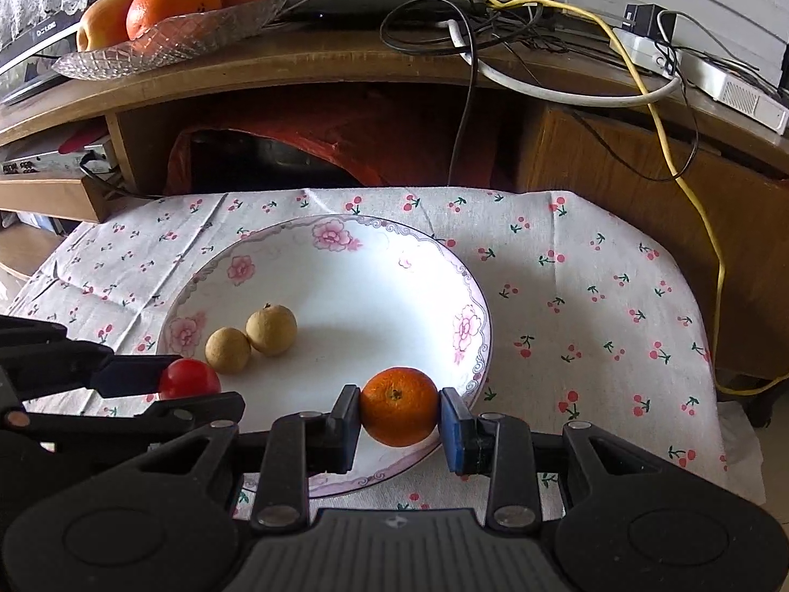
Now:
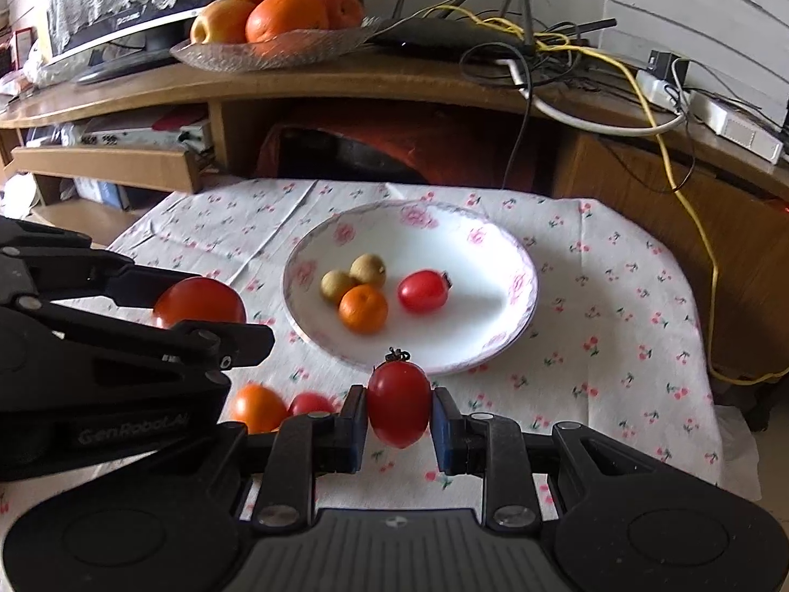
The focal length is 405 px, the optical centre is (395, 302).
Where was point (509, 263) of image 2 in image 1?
[453, 295]
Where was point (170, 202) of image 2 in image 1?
[77, 235]
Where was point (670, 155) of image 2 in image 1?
[666, 129]
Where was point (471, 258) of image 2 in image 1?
[404, 291]
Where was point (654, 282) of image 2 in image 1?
[650, 297]
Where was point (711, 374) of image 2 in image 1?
[715, 386]
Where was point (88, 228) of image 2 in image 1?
[27, 258]
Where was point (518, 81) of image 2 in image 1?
[459, 44]
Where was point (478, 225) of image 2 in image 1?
[411, 243]
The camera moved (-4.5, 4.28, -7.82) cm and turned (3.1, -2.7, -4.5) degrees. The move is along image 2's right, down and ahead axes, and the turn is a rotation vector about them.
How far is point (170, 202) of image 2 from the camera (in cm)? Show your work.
Match in image 1: (77, 235)
Lens distortion: too large to triangulate
Depth ≈ 42.8 cm
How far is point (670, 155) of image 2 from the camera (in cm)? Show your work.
Match in image 1: (666, 129)
Lens distortion: too large to triangulate
Depth ≈ 31.1 cm
